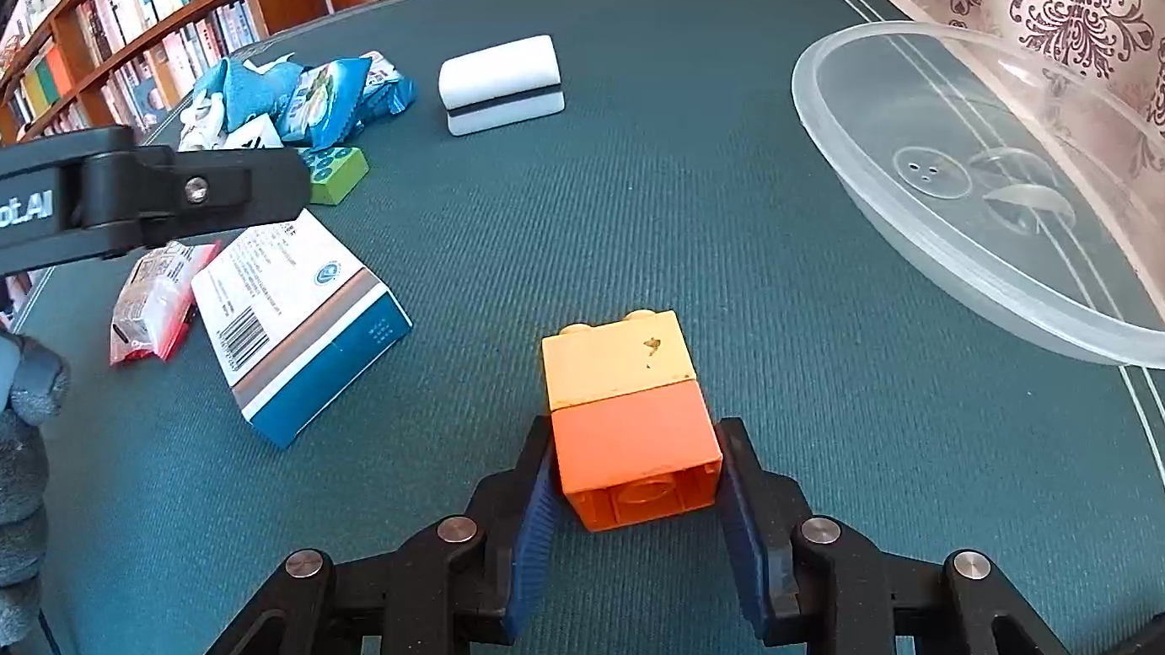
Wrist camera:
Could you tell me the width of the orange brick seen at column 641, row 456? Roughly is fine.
My estimate is 3 centimetres.

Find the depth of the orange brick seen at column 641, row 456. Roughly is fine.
Its depth is about 10 centimetres.

